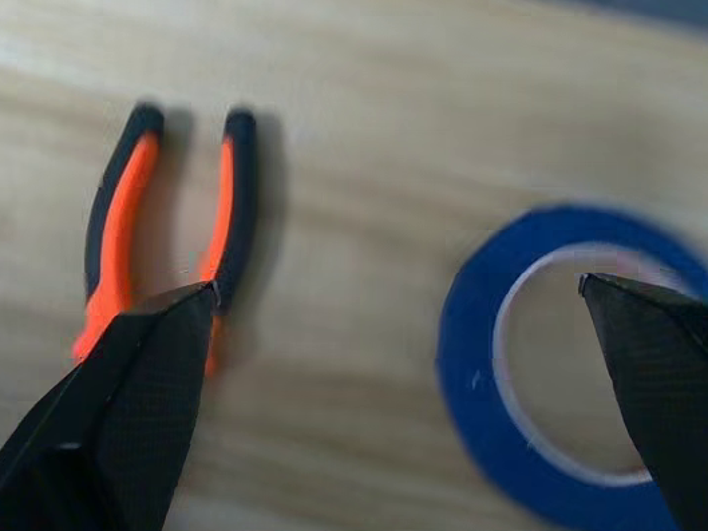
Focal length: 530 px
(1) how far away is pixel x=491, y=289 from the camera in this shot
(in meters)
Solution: 0.181 m
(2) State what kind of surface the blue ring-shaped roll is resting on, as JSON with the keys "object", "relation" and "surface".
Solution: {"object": "blue ring-shaped roll", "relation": "on", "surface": "light wood-grain surface"}
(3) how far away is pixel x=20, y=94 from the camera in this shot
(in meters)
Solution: 0.201 m
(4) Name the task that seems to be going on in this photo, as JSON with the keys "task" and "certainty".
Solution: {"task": "possibly picking up the orange and black-handled tool with the gripper", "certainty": "low"}
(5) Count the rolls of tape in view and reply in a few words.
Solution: One roll of tape
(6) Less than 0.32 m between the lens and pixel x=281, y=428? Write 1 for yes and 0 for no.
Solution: 1
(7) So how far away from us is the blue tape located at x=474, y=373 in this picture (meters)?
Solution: 0.171 m
